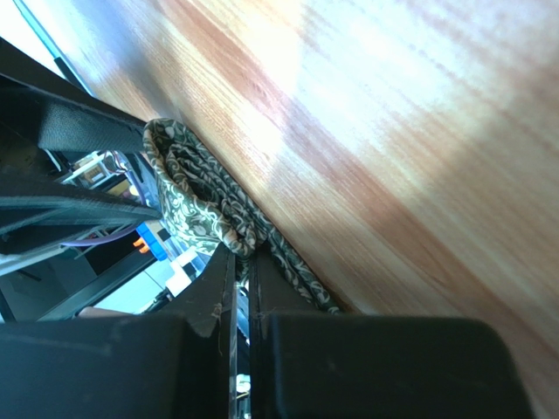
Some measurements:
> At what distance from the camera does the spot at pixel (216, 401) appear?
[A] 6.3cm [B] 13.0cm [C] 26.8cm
[A]
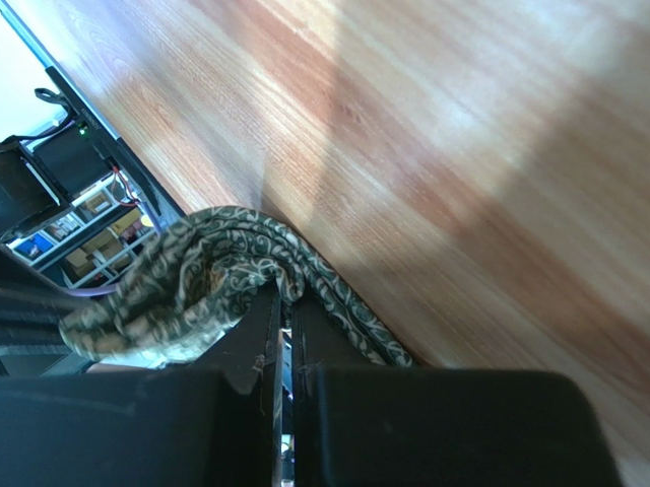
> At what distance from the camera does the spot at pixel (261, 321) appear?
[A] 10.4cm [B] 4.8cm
[A]
